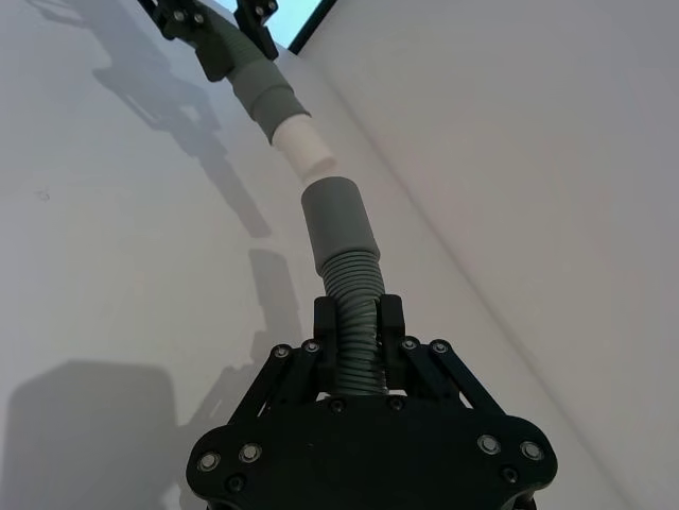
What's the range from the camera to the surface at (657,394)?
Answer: The surface at (657,394) has a depth from the camera of 48.3 cm.
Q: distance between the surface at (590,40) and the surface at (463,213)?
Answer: The actual distance between the surface at (590,40) and the surface at (463,213) is close to 28.3 cm.
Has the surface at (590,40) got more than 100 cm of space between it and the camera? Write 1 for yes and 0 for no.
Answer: 0
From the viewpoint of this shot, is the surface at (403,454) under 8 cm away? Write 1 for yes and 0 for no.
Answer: 0
